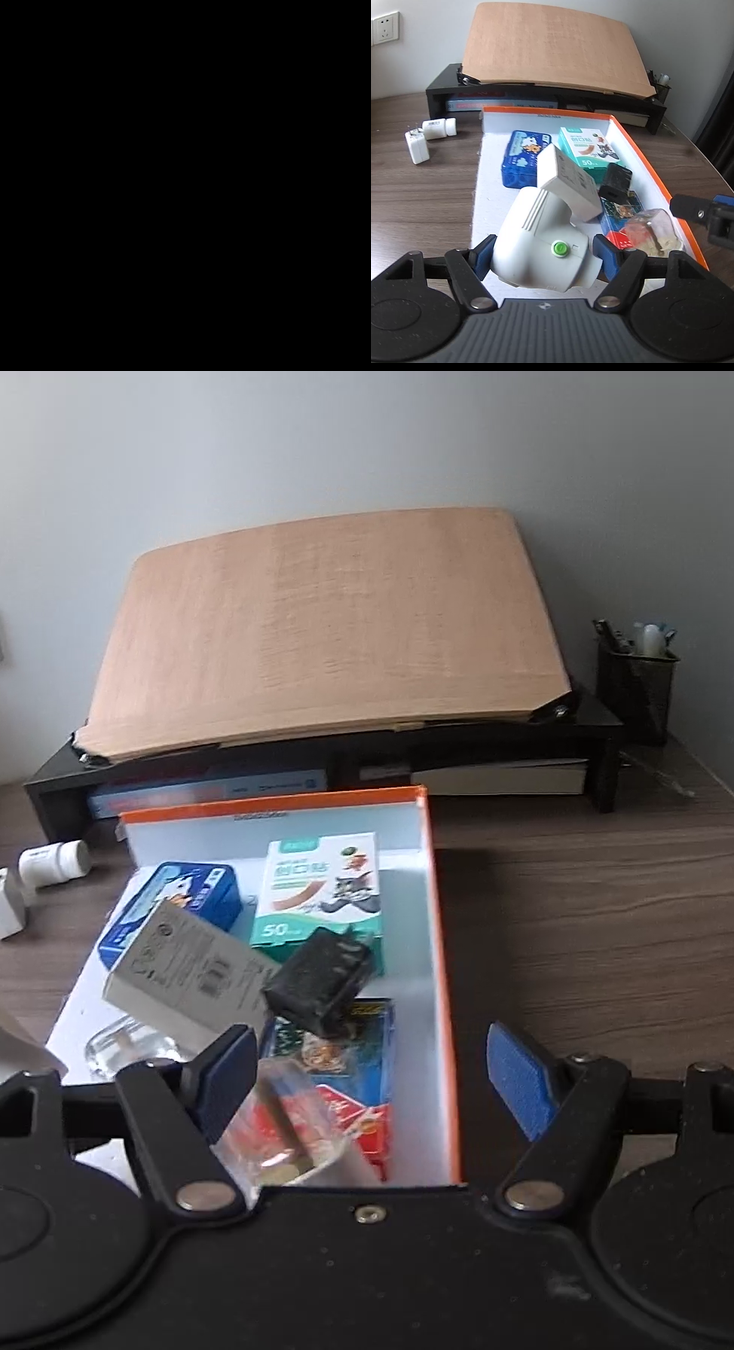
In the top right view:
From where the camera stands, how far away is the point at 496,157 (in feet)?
0.978

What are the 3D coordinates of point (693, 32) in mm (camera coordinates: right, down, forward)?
(457, -486, 454)

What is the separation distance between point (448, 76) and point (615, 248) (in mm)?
412

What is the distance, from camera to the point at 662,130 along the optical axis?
0.483m

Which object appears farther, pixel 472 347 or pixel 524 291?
pixel 524 291

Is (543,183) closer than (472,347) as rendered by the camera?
No

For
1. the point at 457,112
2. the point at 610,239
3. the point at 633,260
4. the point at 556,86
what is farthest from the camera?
the point at 457,112

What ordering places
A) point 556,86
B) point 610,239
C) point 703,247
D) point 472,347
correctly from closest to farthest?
point 472,347, point 610,239, point 703,247, point 556,86

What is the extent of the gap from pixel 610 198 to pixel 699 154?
37.0 centimetres

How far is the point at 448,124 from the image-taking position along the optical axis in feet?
1.000

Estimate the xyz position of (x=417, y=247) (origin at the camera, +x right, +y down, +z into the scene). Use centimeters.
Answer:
(-13.8, 6.6, 18.2)

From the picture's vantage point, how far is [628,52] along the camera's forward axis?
0.409 meters

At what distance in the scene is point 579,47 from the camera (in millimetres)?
375

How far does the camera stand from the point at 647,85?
38.3 centimetres

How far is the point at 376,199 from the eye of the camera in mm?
209

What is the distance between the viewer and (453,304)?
2.13 inches

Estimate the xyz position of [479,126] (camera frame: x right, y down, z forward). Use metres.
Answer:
(-0.129, -0.099, 0.357)

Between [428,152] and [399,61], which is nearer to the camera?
[428,152]

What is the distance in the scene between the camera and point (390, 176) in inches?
9.52

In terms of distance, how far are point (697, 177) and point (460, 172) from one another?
16.85 inches

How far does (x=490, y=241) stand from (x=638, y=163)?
0.240 metres

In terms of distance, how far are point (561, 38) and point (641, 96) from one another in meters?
0.198

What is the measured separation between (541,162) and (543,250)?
0.426ft
